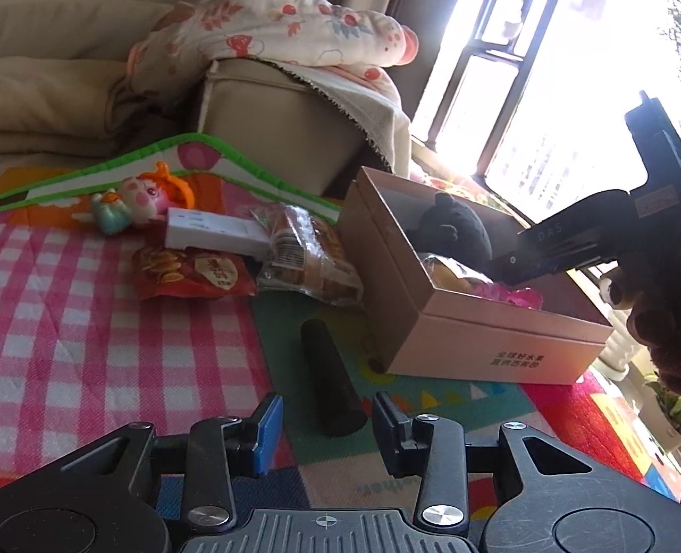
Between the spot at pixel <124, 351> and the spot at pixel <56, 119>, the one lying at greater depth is the spot at pixel <56, 119>.
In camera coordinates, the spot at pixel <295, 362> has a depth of 8.9 in.
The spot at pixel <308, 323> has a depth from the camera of 9.4 in.
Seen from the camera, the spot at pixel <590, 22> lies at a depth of 55.7 in.
